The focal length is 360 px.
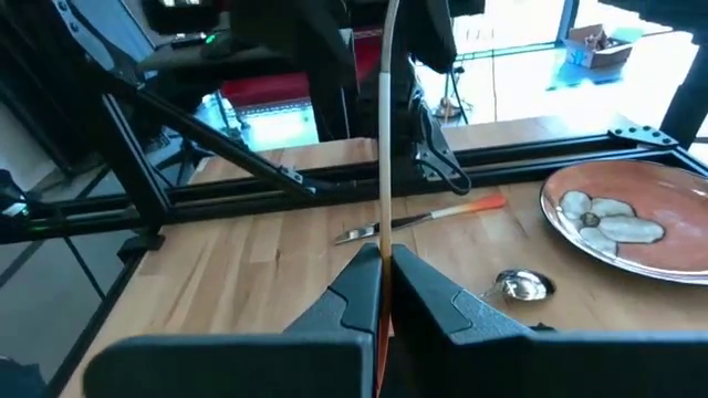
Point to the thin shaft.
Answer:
[385, 122]

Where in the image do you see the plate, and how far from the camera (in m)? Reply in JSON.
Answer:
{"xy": [603, 215], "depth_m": 0.423}

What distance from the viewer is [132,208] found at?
1.755 ft

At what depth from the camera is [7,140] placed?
2.002 meters

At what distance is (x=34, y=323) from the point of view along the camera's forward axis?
0.456 metres

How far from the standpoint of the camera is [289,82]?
2.386m

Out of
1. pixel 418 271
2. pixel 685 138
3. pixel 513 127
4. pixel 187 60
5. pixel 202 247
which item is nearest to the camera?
pixel 418 271

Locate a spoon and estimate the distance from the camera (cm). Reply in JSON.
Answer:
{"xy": [526, 285], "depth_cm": 35.6}

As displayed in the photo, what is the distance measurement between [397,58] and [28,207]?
598 mm

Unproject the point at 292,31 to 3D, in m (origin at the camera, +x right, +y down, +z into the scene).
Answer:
(-0.026, -0.071, 0.151)

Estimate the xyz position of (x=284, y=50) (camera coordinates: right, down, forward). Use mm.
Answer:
(-32, -68, 161)

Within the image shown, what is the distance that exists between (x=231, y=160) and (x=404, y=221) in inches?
9.47

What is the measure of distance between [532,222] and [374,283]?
42.1cm

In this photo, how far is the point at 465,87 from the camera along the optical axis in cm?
284.7

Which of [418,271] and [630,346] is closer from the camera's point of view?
[630,346]

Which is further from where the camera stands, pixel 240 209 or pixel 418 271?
pixel 240 209

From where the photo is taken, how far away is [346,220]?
487 millimetres

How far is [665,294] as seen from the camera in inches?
13.37

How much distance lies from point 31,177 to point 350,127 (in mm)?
2309

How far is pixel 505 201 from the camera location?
47.7cm
